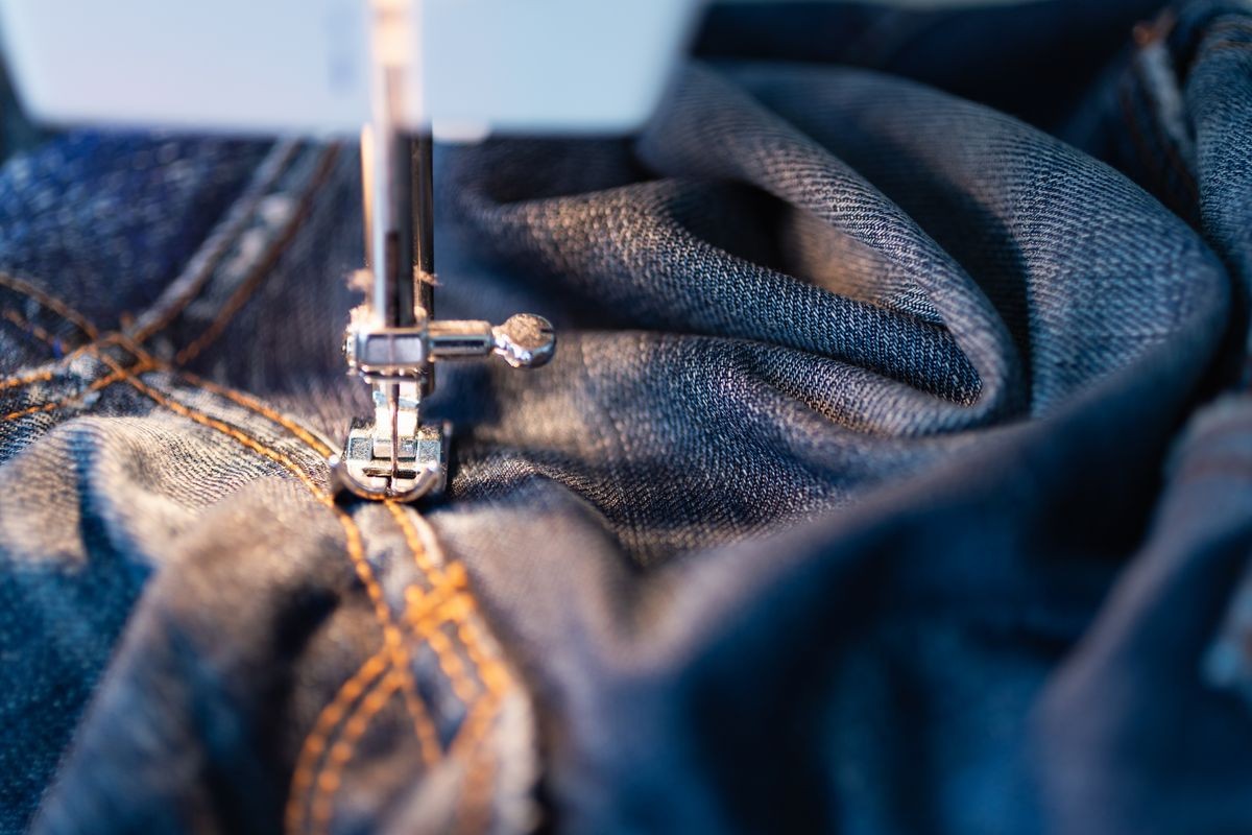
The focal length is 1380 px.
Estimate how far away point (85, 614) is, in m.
0.217
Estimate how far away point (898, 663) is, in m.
0.196
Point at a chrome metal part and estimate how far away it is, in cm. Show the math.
Pixel: (406, 319)
Opposite edges: (394, 56), (409, 500)
Size in the image = sqrt((409 - 394)^2 + (500 - 56)^2) = 444 px
Actual size: about 7.2 cm
Depth = focal length * actual size / size in the image = 1380 * 7.2 / 444 = 22.4 cm
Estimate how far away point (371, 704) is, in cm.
19.9
